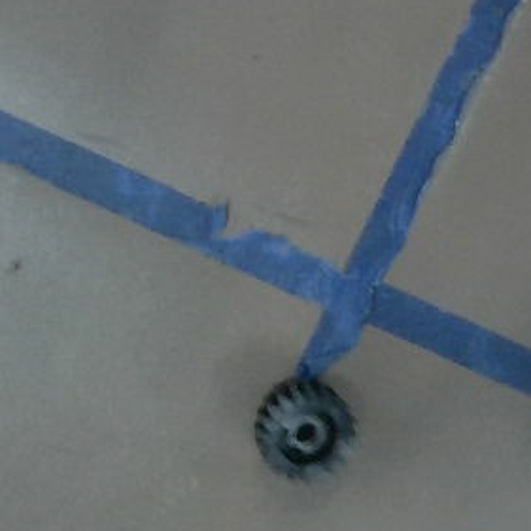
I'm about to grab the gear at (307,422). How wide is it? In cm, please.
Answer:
2.2 cm
